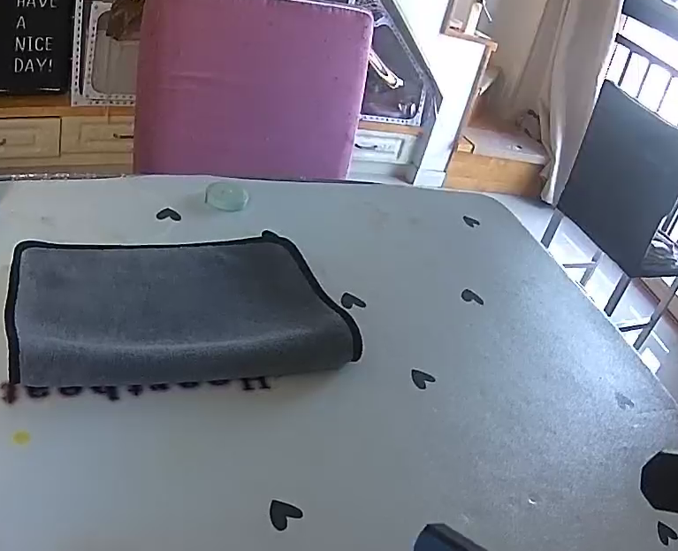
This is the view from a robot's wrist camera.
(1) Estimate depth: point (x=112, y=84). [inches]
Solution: 81 inches
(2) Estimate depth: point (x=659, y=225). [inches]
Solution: 69 inches
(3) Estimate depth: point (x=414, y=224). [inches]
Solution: 33 inches
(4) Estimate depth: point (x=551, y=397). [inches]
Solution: 25 inches
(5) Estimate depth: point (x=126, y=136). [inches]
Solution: 85 inches
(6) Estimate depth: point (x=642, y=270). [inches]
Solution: 72 inches
